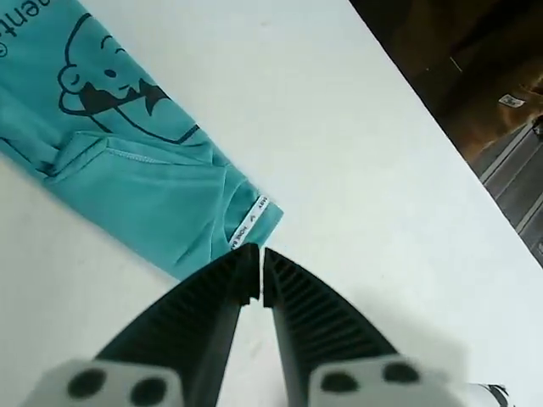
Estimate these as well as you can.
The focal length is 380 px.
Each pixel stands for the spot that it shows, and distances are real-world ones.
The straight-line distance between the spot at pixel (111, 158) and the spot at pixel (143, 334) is 10.2 inches.
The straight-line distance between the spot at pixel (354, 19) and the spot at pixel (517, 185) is 52.5 inches.
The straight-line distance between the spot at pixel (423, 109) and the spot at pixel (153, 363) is 17.2 inches.
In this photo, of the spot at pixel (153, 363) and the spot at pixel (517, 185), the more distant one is the spot at pixel (517, 185).
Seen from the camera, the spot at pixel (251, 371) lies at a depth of 12.8 inches.
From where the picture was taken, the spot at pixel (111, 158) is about 12.4 inches away.
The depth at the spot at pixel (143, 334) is 3.5 inches.
